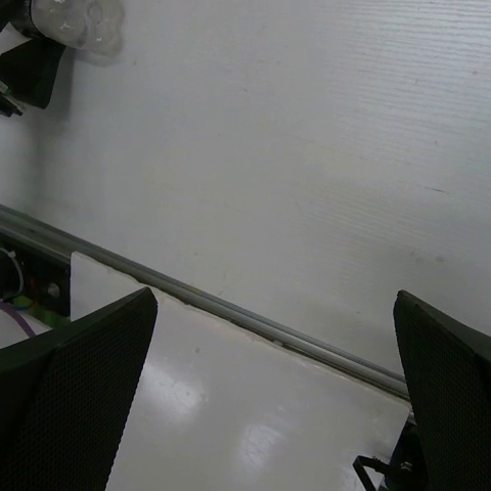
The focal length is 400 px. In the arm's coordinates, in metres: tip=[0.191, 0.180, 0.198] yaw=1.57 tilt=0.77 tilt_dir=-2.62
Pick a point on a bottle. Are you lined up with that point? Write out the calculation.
Bottle: pixel (82, 25)
Spot straight below the gripper: (386, 223)
Gap right in the picture ≈ -0.303 m
Gap up in the picture ≈ 0.173 m
Picture right, in the arm's axes = (cos(yaw), sin(yaw)) = (cos(1.57), sin(1.57)) = (0.001, 1.000)
Picture up, in the arm's axes = (-sin(yaw), cos(yaw)) = (-1.000, 0.001)
Move = gap right · picture right + gap up · picture up = -0.303 · (0.001, 1.000) + 0.173 · (-1.000, 0.001) = (-0.173, -0.303) m
New position = tip + move = (0.191, 0.180) + (-0.173, -0.303) = (0.018, -0.123) m
Distance to move = √((-0.173)² + (-0.303)²) = 0.349 m
Lined up (within 0.02 m)? 0.349 ≥ 0.02, so no
